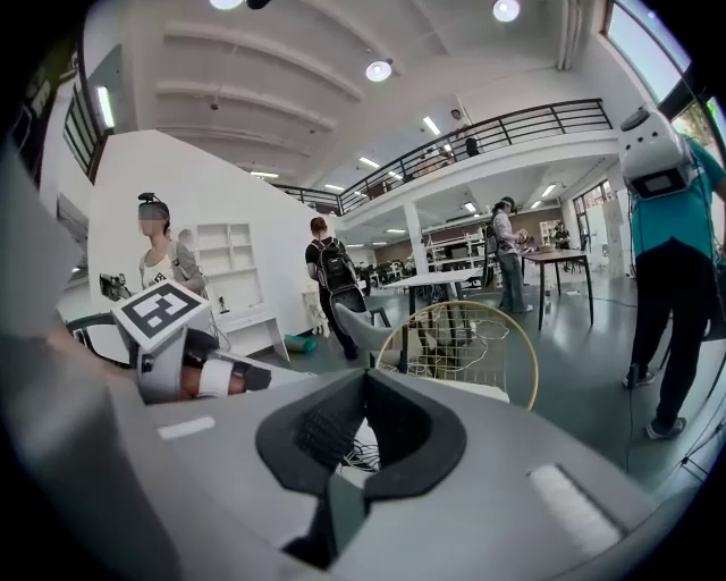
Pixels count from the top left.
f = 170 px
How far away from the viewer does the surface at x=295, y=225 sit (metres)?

Around 2.683 m.

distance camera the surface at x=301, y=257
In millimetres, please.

Around 2736 mm.

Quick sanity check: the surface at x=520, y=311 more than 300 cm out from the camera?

No.

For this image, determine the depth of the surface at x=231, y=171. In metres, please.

Around 1.772 m.

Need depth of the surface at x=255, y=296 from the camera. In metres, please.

Around 2.047 m.

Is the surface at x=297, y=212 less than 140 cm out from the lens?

No.

